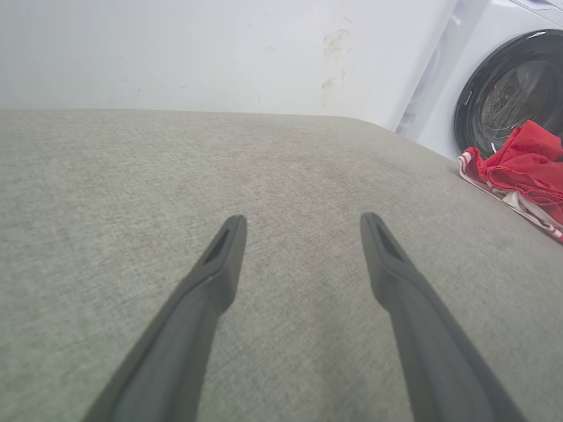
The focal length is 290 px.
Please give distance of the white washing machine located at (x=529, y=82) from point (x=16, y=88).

119.8 cm

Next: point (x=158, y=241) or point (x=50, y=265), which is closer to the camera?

point (x=50, y=265)

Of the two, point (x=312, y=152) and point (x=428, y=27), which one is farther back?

point (x=428, y=27)

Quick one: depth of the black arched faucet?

The camera can't see the black arched faucet from here.

